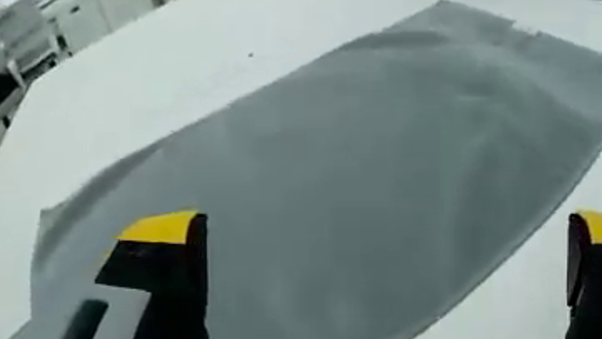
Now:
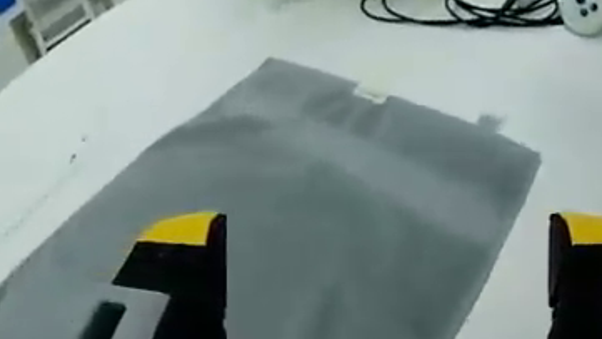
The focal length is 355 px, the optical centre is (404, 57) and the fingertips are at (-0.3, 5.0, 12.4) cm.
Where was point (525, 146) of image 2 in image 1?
out of view
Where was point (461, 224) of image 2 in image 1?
[581, 116]
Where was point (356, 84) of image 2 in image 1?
[513, 21]
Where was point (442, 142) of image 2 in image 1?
[576, 64]
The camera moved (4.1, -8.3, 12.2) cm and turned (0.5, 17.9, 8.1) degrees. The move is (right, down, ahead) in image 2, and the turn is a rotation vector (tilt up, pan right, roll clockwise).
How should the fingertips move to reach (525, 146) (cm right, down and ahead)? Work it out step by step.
Same point in image 1: out of view, so can't triangulate
Depth ≈ 29.2 cm
Right of the camera ≈ 10.6 cm
Down from the camera ≈ 7.9 cm
From the fingertips = (right, down, depth) − fingertips = (10.6, 7.9, 29.2) − (-0.3, 5.0, 12.4) = (10.9, 2.9, 16.8) cm
If I closed now, would that point be between the fingertips? no
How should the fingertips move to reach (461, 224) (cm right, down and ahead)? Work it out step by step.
Same point in image 1: (581, 116)
Lens distortion: too large to triangulate
Depth ≈ 23.8 cm
Right of the camera ≈ 4.1 cm
Down from the camera ≈ 12.3 cm
From the fingertips = (right, down, depth) − fingertips = (4.1, 12.3, 23.8) − (-0.3, 5.0, 12.4) = (4.4, 7.3, 11.4) cm
If I closed now, would that point be between the fingertips? no
